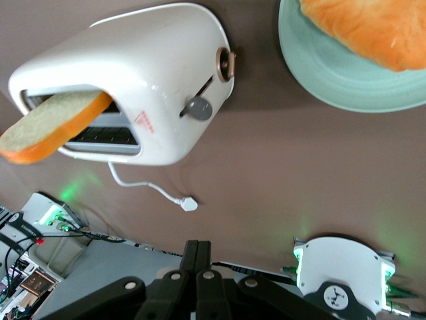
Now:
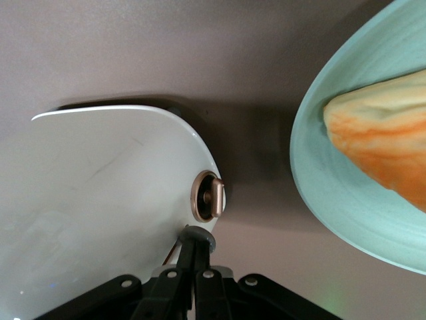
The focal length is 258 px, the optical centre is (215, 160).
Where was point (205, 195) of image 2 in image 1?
[223, 63]
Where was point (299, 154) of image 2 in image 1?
[284, 28]
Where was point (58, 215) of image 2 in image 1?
[147, 38]
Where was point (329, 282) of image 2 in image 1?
[305, 158]
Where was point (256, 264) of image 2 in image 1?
[252, 153]
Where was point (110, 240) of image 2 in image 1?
[176, 54]
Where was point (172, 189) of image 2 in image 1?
[205, 46]
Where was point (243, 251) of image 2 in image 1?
[242, 141]
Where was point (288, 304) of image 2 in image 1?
on the gripper
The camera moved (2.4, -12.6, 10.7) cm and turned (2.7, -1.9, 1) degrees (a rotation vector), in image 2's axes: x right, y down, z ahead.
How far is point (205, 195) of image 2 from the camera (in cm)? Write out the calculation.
Match in image 1: (223, 63)
Lens distortion: small
Without the rotation = (223, 63) rotated by (-2.7, 1.9, -1) degrees = (230, 76)
Disparity in y = 76 − 195 = -119 px
Pixels from centre = 76 − 160 = -84 px
Depth = (focal length × move down − pixels from centre × move ahead) / disparity = (258 × (-12.6) − (-84) × 10.7) / (-119) = (-3250.8 − (-898.8)) / (-119) = -2352 / (-119) = 19.8 cm
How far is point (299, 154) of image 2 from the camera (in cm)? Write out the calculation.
Match in image 1: (284, 28)
Lens distortion: small
Without the rotation = (284, 28) rotated by (-2.7, 1.9, -1) degrees = (289, 41)
Disparity in y = 41 − 154 = -113 px
Pixels from centre = 41 − 160 = -119 px
Depth = (focal length × move down − pixels from centre × move ahead) / disparity = (258 × (-12.6) − (-119) × 10.7) / (-113) = (-3250.8 − (-1273.3)) / (-113) = -1977.5 / (-113) = 17.5 cm
